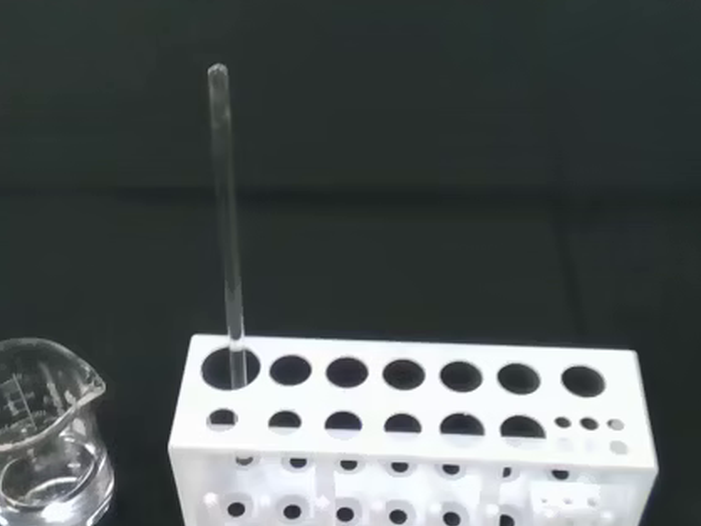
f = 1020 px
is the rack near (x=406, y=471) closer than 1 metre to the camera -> Yes
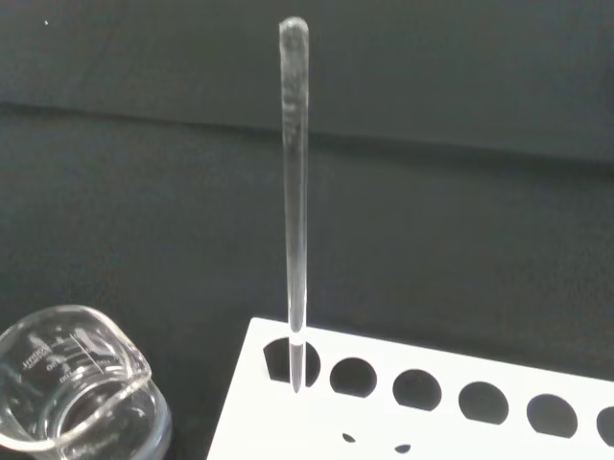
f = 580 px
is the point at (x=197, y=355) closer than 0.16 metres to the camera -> No
